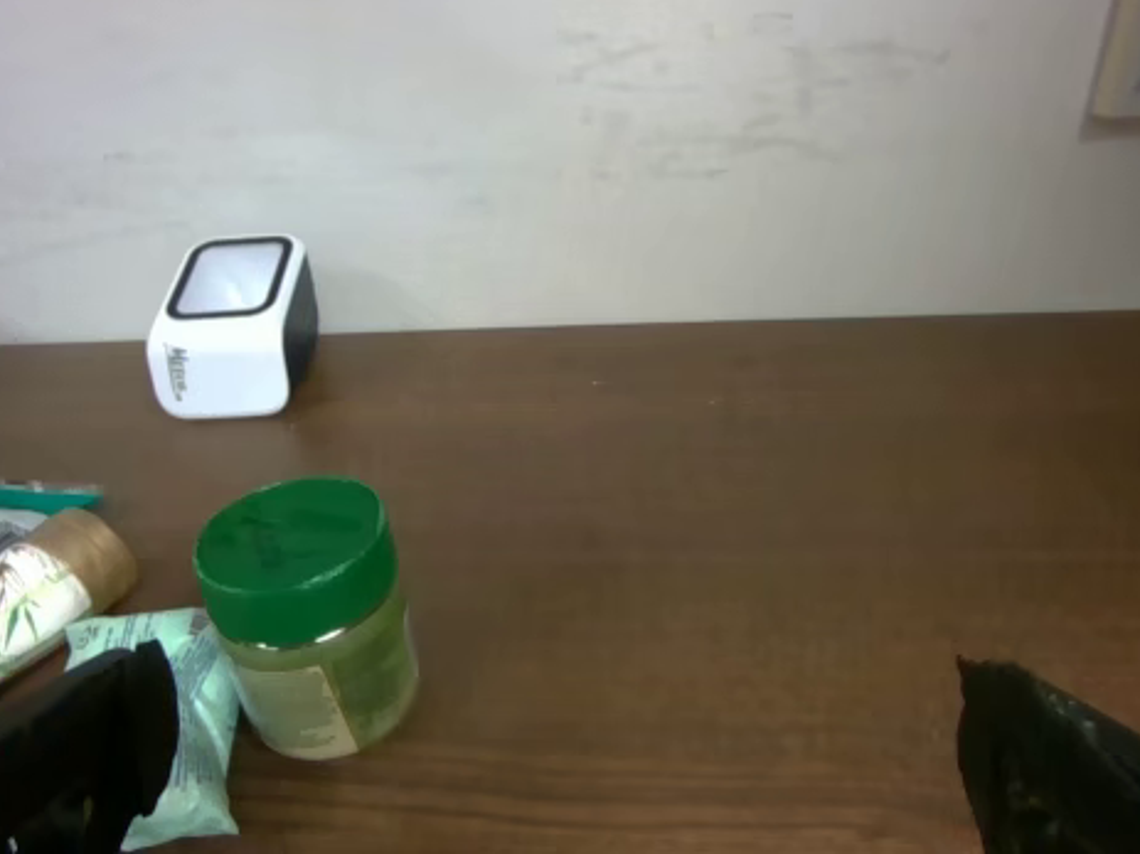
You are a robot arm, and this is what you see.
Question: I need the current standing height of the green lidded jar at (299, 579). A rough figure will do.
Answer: ~9 centimetres

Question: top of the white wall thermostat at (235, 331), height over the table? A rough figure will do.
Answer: ~9 centimetres

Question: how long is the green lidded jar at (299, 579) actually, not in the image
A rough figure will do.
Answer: ~10 centimetres

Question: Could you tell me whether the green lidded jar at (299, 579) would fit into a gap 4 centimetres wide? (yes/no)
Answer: No

